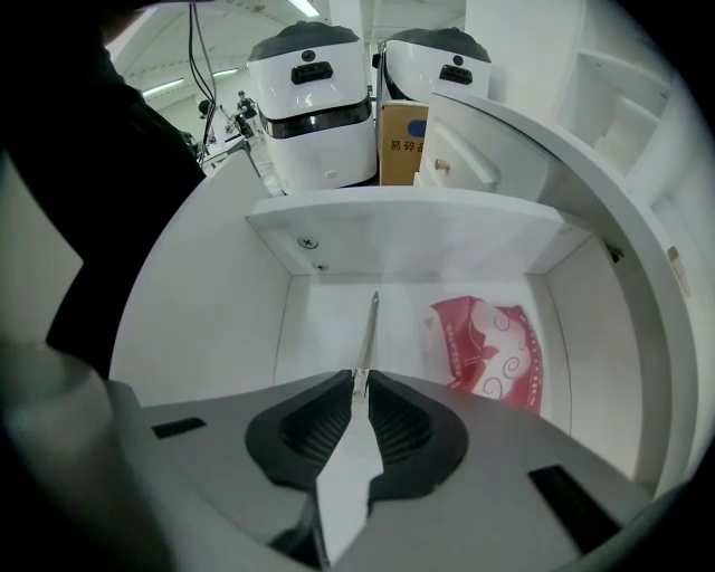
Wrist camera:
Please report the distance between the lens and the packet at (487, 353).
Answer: 0.088 m
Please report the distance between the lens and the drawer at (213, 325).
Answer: 0.080 m
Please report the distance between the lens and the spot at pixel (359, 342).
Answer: 0.137 m
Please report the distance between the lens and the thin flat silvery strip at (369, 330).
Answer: 0.139 m
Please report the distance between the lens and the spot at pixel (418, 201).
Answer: 0.090 m
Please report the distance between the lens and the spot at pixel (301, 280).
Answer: 0.162 m
